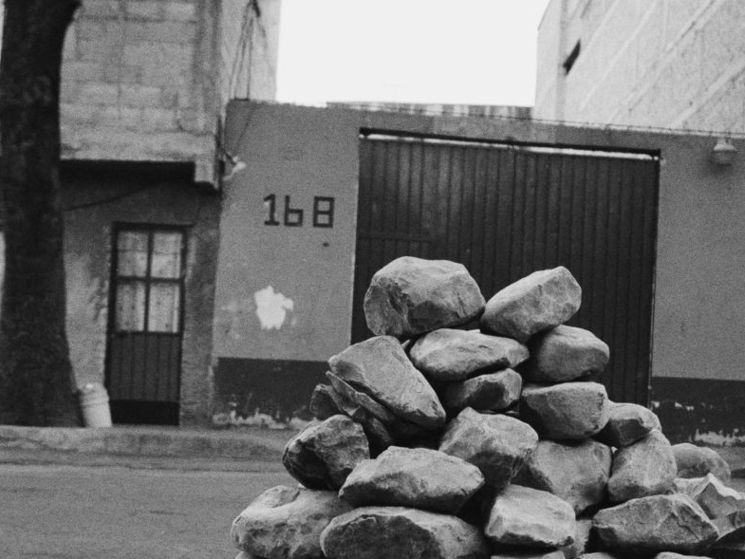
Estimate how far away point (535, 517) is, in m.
3.72
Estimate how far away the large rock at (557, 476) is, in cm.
416.4
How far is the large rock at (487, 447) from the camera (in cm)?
394.7
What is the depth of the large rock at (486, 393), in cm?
418.2
